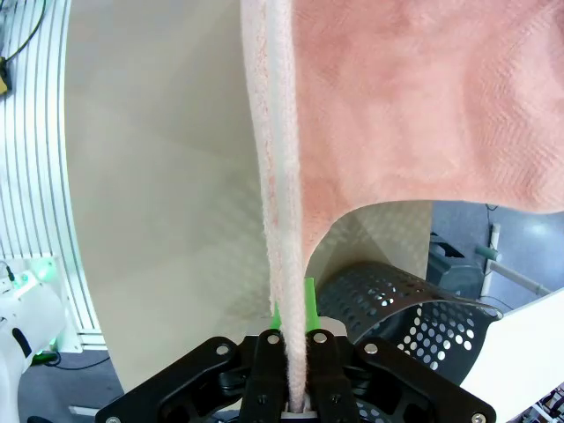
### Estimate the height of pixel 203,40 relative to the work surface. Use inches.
approximately 0 inches

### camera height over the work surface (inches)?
approximately 18 inches

